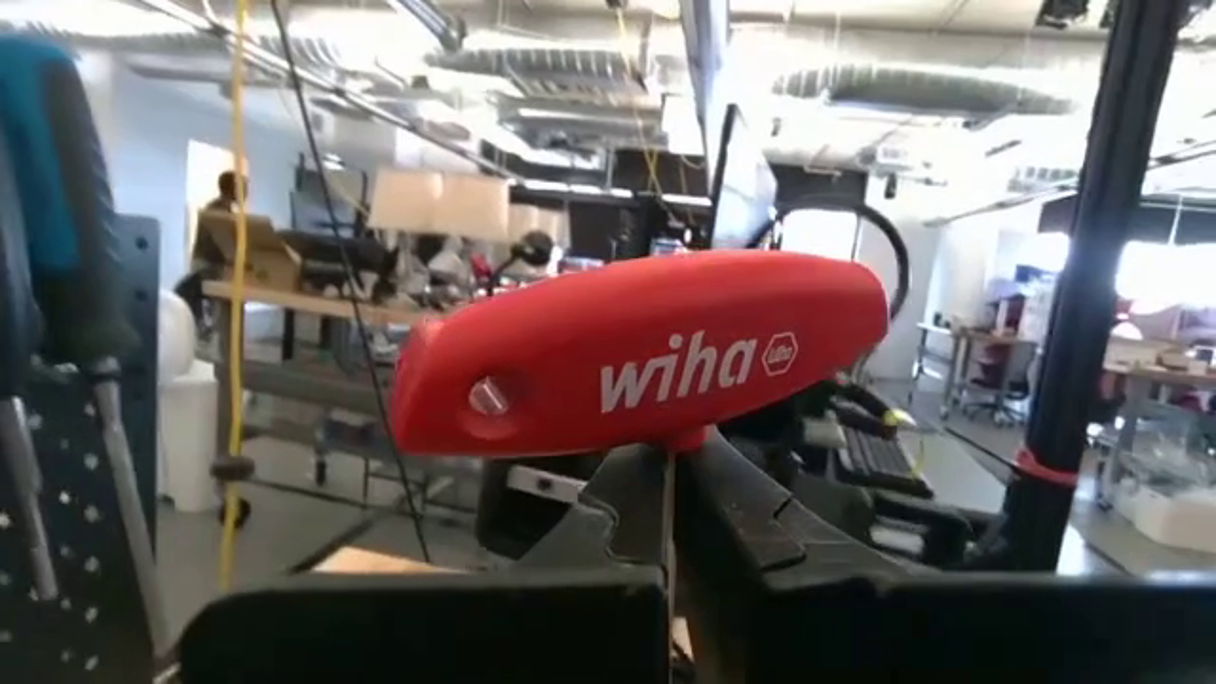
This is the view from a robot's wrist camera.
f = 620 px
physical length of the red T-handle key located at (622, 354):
7 centimetres
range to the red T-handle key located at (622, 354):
8 centimetres
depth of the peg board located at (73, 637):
29 centimetres
